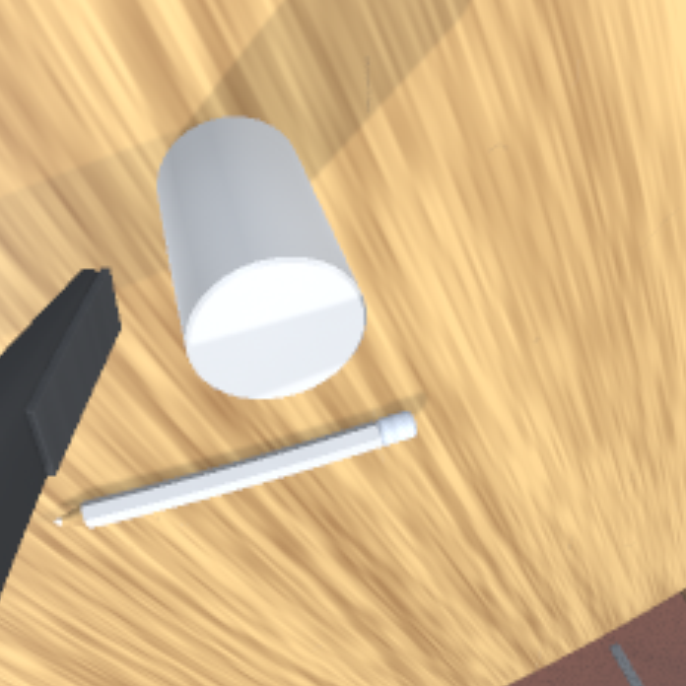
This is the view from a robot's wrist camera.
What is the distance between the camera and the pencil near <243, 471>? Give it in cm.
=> Maybe 26.4 centimeters.
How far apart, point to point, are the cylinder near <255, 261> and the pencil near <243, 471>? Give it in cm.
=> Looks like 12.7 centimeters.
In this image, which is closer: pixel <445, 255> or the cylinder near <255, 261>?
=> The cylinder near <255, 261> is nearer.
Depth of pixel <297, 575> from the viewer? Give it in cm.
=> Close to 32.3 centimeters.
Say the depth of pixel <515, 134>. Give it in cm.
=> Around 21.5 centimeters.
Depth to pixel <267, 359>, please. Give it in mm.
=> I'd estimate 165 millimeters.
